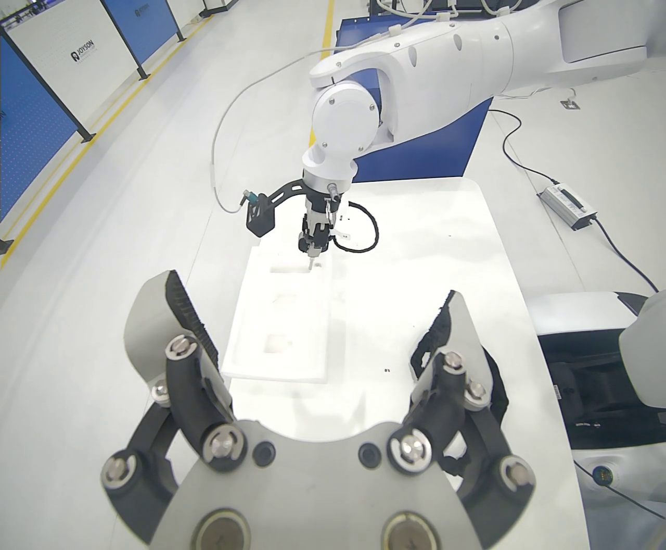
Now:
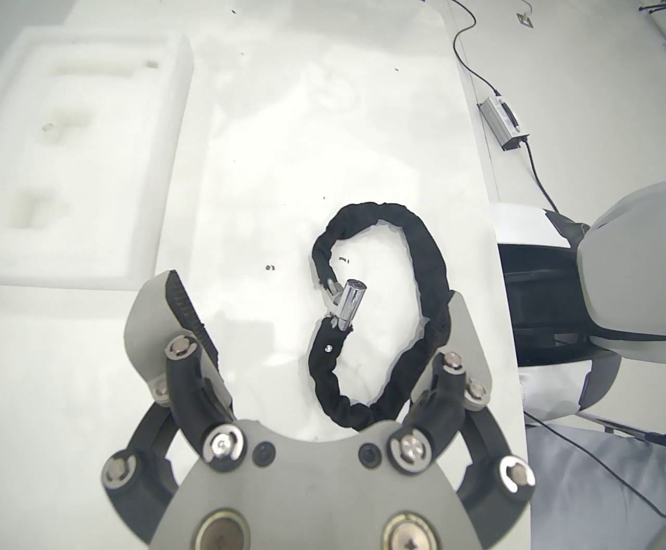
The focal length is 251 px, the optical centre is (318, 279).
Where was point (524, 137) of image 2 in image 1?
[593, 215]
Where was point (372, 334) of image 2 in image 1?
hidden
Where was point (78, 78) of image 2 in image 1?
[283, 273]
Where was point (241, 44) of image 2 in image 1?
[355, 238]
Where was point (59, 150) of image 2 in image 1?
[281, 313]
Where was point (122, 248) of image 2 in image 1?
[319, 363]
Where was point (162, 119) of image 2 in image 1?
[326, 293]
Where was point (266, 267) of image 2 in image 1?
[385, 370]
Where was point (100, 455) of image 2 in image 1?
hidden
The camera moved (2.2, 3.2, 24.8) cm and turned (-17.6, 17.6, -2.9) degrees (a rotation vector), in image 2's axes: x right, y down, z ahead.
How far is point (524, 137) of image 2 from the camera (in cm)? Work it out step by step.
In image 1: (593, 215)
Lens distortion: too large to triangulate
Depth ≈ 115.7 cm
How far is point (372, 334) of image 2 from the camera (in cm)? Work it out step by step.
In image 1: hidden, so can't triangulate
Depth ≈ 26.2 cm
